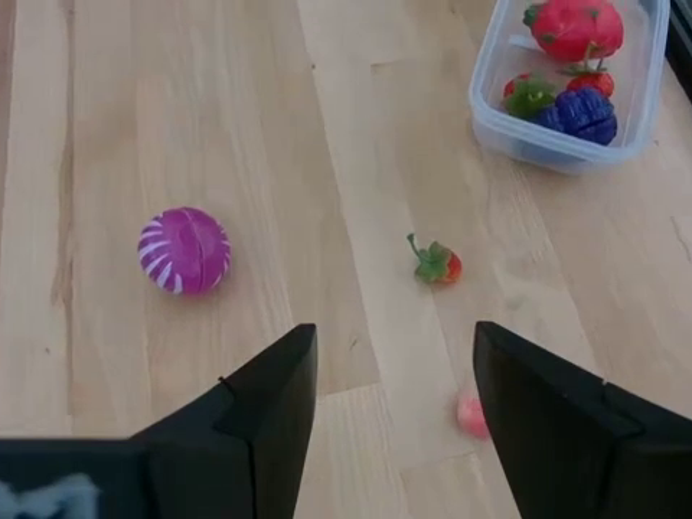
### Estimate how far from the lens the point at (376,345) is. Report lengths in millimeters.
298 mm

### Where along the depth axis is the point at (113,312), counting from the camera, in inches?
11.9 in

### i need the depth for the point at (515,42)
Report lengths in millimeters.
388 mm

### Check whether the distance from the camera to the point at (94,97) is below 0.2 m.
No

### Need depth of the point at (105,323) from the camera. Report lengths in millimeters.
299 mm

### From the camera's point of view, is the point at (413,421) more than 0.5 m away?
No

